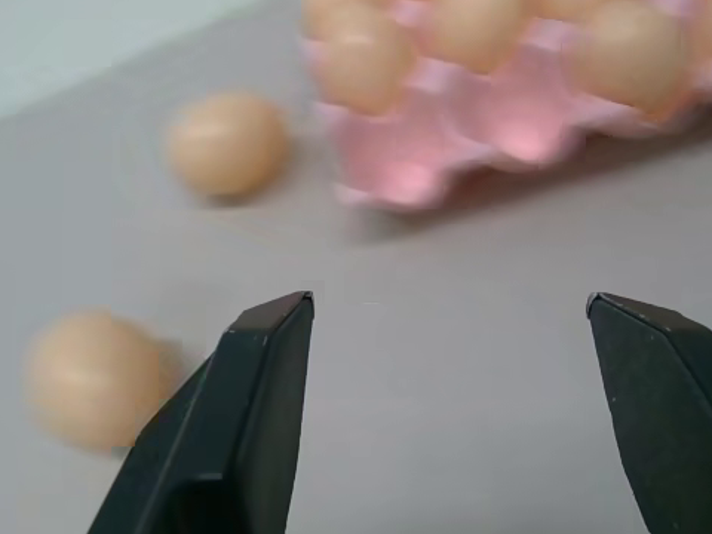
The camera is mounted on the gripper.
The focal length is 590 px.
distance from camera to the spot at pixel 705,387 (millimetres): 65
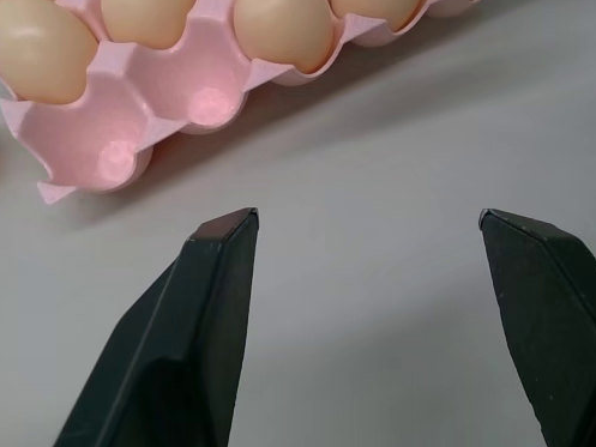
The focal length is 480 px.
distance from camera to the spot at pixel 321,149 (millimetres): 198
